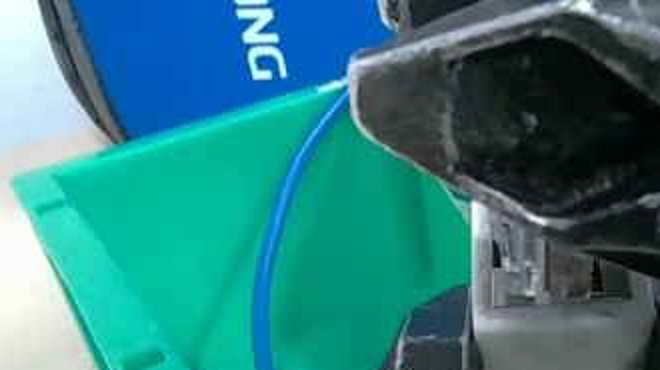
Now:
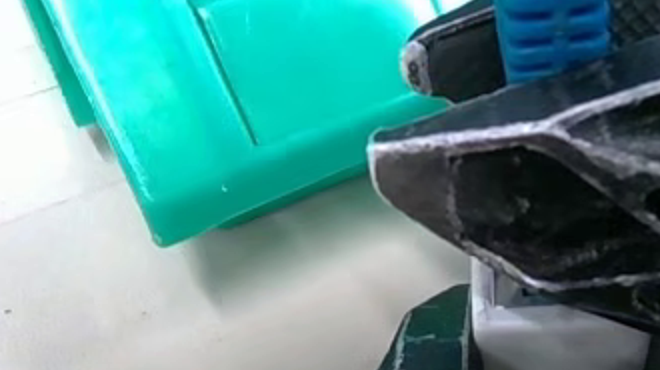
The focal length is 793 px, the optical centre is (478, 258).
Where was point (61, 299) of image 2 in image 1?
out of view
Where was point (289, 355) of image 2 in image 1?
out of view
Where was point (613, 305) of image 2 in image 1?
on the gripper
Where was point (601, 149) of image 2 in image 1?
moved
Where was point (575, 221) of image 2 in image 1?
on the gripper
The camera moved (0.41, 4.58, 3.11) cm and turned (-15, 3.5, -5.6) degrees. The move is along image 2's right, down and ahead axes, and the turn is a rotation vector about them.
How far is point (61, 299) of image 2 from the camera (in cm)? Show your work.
In image 1: out of view, so can't triangulate
Estimated depth ≈ 12.5 cm
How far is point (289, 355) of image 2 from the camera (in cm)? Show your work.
In image 1: out of view, so can't triangulate
Estimated depth ≈ 11.5 cm
